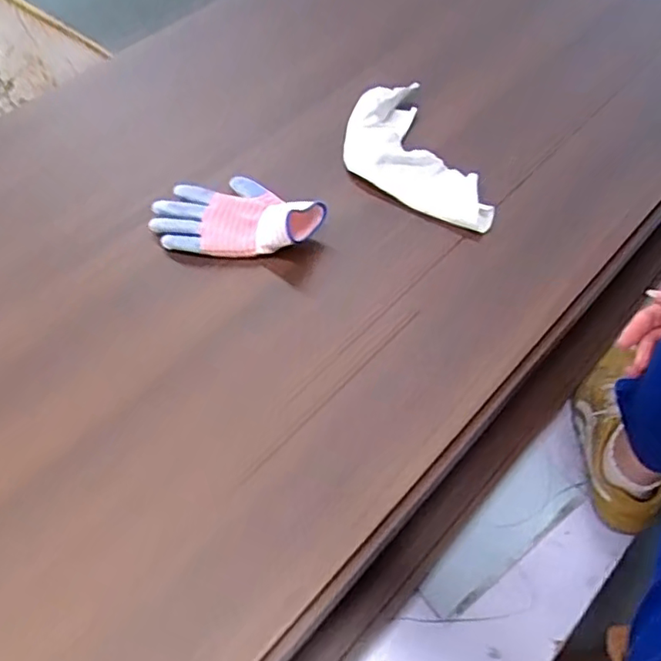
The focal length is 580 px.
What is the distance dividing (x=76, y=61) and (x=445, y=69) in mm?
765

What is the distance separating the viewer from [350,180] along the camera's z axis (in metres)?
0.673

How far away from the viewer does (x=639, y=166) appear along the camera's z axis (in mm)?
716

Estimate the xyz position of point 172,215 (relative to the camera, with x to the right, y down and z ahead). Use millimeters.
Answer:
(-176, -128, 643)

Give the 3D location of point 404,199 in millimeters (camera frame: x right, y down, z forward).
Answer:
(84, -147, 651)

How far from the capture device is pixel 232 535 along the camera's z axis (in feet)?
1.633

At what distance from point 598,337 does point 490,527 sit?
27.5 centimetres

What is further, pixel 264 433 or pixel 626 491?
pixel 626 491

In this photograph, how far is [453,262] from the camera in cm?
61.9

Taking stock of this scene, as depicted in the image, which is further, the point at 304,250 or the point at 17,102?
the point at 17,102

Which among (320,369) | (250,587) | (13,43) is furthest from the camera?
(13,43)

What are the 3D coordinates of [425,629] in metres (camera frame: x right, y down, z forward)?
(0.104, 0.327, 0.632)

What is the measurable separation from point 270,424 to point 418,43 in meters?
0.460

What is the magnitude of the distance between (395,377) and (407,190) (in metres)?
0.227

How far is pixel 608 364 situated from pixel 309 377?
0.444m

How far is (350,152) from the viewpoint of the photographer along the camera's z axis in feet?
2.251

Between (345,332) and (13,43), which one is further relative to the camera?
(13,43)

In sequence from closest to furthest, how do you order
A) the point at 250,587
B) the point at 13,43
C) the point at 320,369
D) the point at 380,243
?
the point at 250,587
the point at 320,369
the point at 380,243
the point at 13,43

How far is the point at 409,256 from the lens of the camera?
0.617 meters

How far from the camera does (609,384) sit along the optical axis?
737 mm

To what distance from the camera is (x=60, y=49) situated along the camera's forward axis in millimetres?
1114

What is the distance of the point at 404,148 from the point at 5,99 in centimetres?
84.3

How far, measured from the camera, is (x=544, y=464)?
28.28 inches
